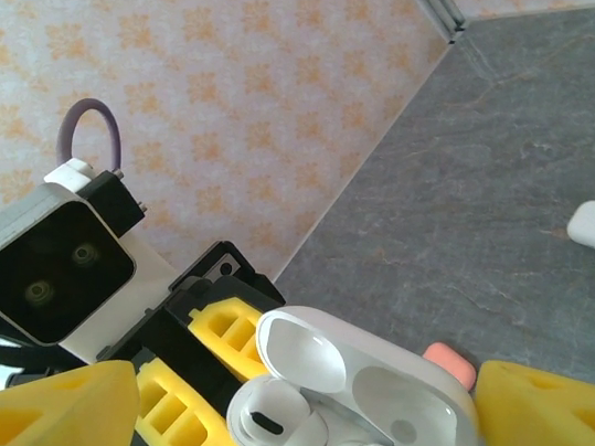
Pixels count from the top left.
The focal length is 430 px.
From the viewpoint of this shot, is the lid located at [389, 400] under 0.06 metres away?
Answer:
no
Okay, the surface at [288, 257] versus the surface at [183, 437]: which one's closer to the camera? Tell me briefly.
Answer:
The surface at [183, 437] is the nearer one.
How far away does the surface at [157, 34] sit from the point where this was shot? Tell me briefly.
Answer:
That's 0.645 metres.
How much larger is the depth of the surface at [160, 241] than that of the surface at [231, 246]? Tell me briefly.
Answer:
Around 0.546 metres, I think.
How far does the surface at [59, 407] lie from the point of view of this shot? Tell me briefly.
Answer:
Looks like 0.070 metres.
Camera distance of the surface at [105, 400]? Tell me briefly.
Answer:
It's 0.079 metres away.
